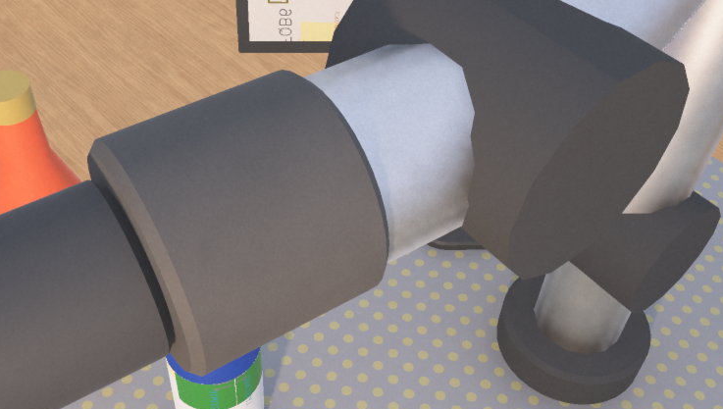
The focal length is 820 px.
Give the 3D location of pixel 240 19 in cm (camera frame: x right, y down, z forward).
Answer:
(-9.1, -14.0, 61.8)

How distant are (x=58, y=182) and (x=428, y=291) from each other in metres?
0.306

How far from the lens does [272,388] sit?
1.980 feet

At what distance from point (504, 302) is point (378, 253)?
0.415 metres

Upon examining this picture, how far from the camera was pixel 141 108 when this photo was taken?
209.3cm

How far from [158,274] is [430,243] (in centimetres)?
50.8

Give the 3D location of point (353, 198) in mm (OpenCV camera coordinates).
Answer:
(-2, -2, 224)

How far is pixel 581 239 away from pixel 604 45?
7.5 cm

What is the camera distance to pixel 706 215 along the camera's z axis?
1.644ft

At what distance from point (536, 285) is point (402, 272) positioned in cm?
11.2

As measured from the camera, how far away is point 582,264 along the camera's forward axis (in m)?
0.530

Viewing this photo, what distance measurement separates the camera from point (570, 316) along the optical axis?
578 millimetres

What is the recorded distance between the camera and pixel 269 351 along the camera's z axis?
626 mm

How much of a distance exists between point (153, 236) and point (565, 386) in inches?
17.85

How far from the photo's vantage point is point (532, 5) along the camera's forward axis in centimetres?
25.7

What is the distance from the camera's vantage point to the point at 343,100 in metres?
0.238

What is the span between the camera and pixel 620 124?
9.82 inches

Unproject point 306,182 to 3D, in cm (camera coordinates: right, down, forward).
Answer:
(-1.5, -0.6, 21.9)
